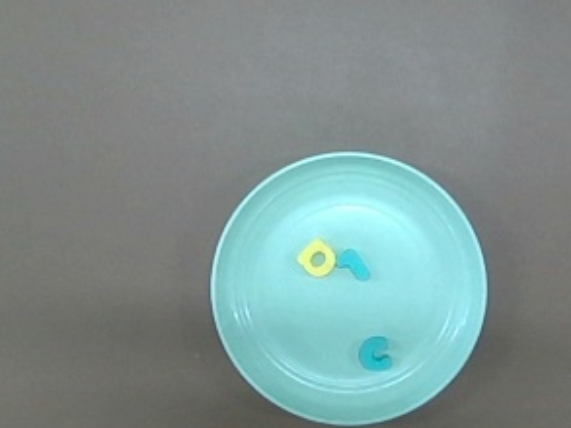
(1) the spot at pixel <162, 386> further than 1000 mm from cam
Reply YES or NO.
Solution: NO
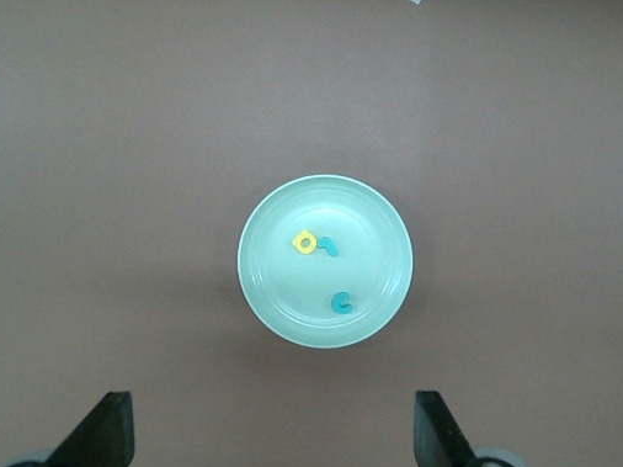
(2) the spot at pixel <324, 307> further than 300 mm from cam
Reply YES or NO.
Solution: YES
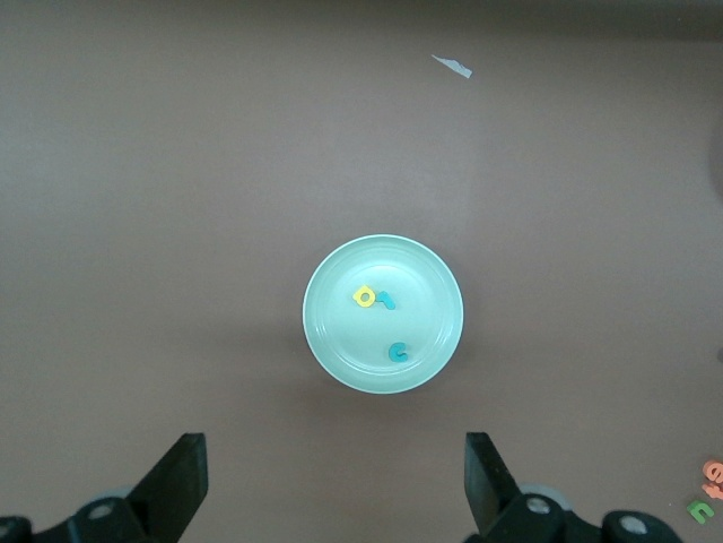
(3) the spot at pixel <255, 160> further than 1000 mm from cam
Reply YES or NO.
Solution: NO
